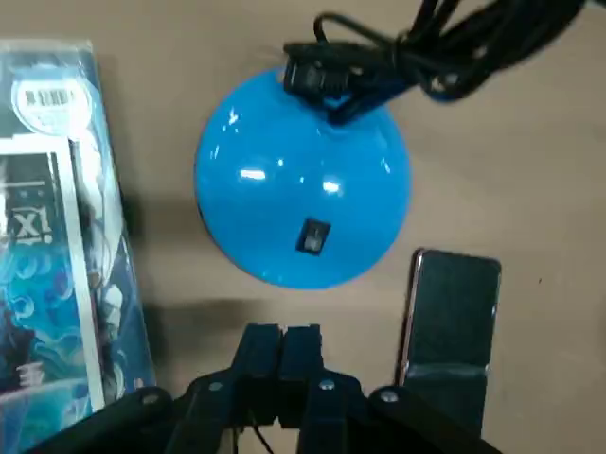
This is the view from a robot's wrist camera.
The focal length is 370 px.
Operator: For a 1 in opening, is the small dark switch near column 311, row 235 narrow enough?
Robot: Yes
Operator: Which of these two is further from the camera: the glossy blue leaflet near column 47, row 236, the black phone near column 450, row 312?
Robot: My answer is the black phone.
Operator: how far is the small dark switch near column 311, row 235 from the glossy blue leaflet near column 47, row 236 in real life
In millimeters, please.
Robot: Looks like 132 mm.
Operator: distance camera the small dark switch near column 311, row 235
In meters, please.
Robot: It's 0.199 m away.
